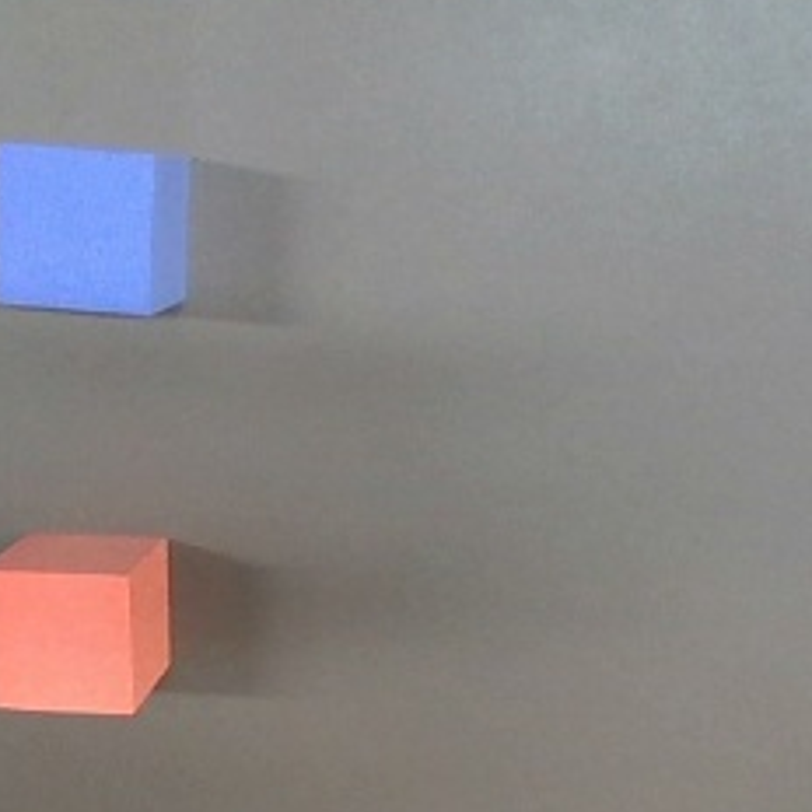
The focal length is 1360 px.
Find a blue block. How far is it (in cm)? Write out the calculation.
Pixel: (89, 225)
Edges: (86, 309), (93, 151)
Size in the image = sqrt((93 - 86)**2 + (309 - 151)**2) = 158 px
Real size ~ 5.8 cm
Depth = focal length * real size / size in the image = 1360 * 5.8 / 158 = 49.9 cm
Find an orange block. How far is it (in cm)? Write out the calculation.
Pixel: (75, 610)
Edges: (75, 537), (75, 712)
Size in the image = 712 - 537 = 175 px
Real size ~ 7.4 cm
Depth = focal length * real size / size in the image = 1360 * 7.4 / 175 = 57.5 cm
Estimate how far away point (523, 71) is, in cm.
54.3
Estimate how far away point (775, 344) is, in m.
0.568
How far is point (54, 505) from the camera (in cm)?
59.4
